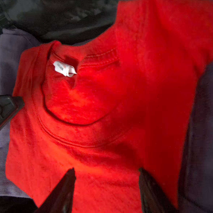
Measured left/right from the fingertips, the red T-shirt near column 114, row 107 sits 0.9 cm to the right.
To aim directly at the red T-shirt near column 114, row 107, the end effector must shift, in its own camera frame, up.
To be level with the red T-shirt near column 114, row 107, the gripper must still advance 2.9 cm.
